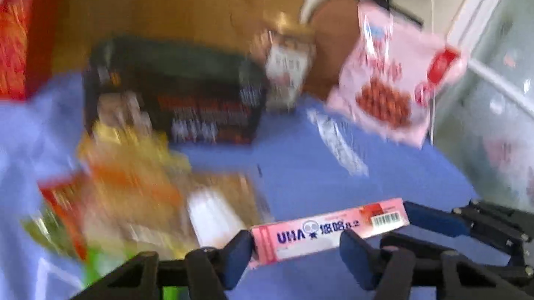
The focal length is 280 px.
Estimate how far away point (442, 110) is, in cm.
65.0
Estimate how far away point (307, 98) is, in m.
0.509
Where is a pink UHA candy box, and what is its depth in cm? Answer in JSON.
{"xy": [283, 240], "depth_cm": 14.7}
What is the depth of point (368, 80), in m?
0.480
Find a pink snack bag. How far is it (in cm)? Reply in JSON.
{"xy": [398, 65], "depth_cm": 45.0}
